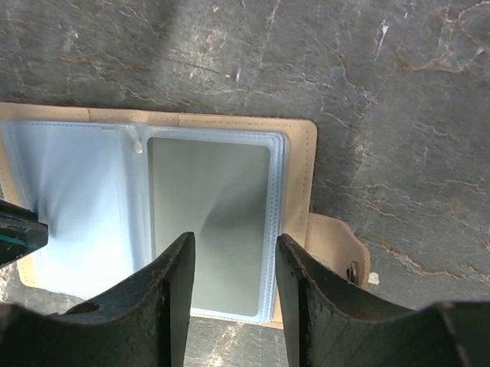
### Report the depth value at the beige cover seen at (326, 237).
15.8 cm.

### Relative to my fingertips, how far to the side is the beige cover seen at (326, 237)?
Right: 4.2 cm.

